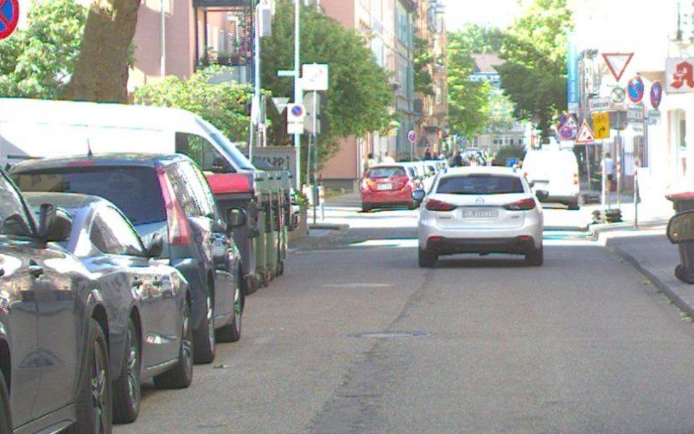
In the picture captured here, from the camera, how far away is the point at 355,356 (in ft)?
75.0

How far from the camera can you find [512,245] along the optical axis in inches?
1657

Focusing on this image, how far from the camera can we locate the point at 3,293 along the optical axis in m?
11.3

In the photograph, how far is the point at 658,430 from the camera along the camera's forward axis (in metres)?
16.8

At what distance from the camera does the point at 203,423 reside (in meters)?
17.5

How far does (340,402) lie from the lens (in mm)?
18684

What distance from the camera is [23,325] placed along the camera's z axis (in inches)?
446

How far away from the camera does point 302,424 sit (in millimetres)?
17372
